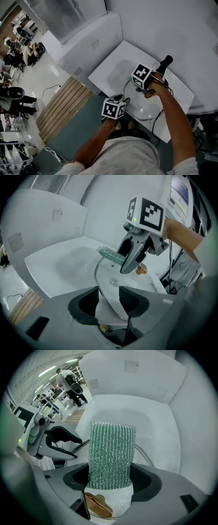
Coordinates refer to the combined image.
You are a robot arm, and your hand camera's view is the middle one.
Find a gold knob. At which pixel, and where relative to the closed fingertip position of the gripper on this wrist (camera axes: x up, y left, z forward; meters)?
(140,269), offset (0.028, -0.090, 0.037)

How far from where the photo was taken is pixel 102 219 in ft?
1.115

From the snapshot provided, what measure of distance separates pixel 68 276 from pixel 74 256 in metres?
0.098

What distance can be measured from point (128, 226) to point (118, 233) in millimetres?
290

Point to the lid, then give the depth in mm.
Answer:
[144,281], 273 mm

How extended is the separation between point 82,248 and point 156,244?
30.4 cm

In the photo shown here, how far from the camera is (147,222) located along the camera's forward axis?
6.4 cm

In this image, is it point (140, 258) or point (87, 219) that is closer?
point (140, 258)

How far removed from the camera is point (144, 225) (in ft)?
0.227

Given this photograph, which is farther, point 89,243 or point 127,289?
point 89,243

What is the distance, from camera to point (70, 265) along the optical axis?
0.171 meters

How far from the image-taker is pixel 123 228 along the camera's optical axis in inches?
13.87

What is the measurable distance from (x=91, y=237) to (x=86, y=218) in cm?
17.6

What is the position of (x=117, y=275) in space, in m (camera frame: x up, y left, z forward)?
(-0.093, -0.052, 0.340)

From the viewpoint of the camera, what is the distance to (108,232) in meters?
0.381

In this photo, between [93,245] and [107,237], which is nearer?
[93,245]

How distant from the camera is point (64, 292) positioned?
87mm

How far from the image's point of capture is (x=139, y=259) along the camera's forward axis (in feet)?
0.367

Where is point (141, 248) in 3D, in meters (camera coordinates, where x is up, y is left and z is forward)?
(0.028, -0.069, 0.097)
